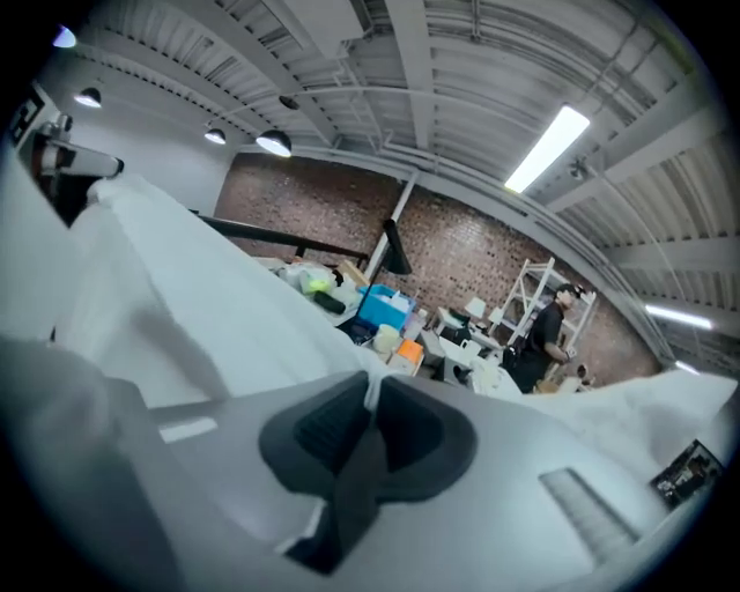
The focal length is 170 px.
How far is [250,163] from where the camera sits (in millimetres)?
3580

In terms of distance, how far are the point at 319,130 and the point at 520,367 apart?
13.931ft

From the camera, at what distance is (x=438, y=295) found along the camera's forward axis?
2.55 metres

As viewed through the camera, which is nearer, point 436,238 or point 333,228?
point 436,238

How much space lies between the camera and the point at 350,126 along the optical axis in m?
2.37

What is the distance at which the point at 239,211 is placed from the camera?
3.75m

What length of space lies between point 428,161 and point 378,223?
3.959 feet

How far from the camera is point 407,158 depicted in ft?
7.10

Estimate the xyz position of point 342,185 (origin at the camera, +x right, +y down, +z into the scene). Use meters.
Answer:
(-0.535, -1.858, 2.875)

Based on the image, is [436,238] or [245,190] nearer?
[436,238]

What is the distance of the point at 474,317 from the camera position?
2400 millimetres

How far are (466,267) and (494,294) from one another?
1.954 feet

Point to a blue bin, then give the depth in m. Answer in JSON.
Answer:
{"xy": [382, 309], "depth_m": 0.892}

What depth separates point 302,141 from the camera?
3.04 meters

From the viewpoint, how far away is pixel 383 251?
107.06 inches

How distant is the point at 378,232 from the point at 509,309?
2.38 metres

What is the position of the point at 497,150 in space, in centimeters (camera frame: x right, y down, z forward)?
(156.6, -171.1, 154.7)

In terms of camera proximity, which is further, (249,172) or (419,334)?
(249,172)
